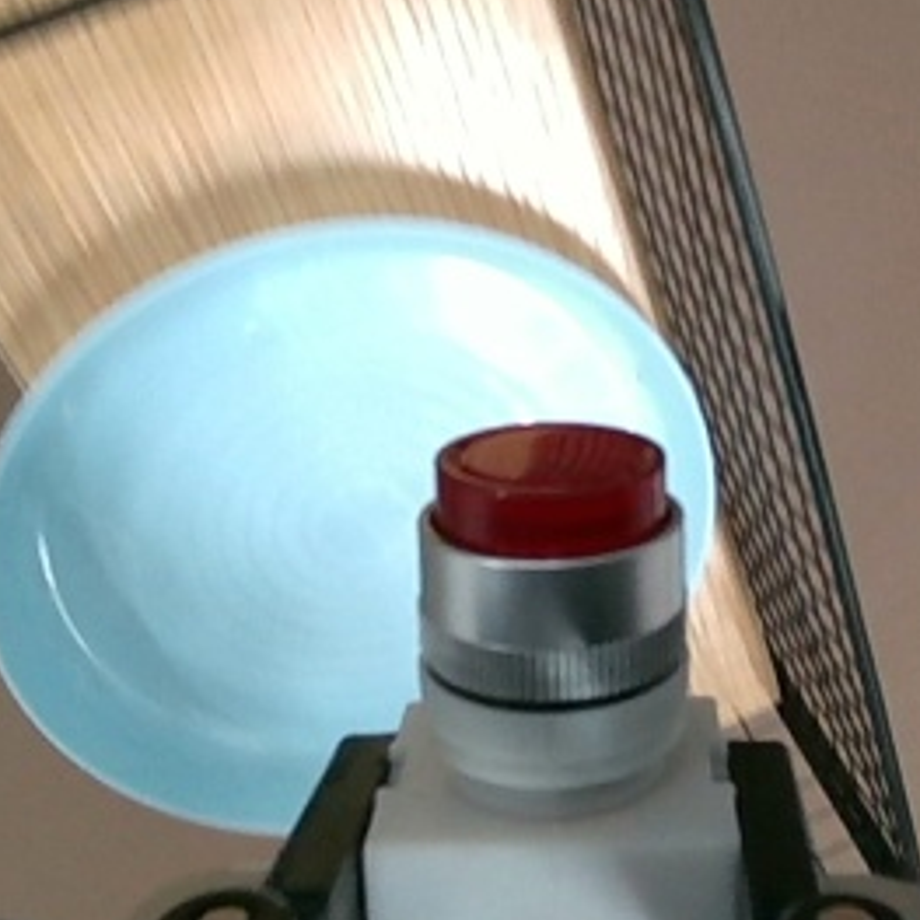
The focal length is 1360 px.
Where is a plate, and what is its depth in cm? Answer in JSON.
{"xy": [218, 547], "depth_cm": 35.2}
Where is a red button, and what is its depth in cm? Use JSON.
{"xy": [554, 498], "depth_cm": 12.7}
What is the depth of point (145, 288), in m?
0.309
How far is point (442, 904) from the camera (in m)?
0.129
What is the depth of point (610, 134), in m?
0.335
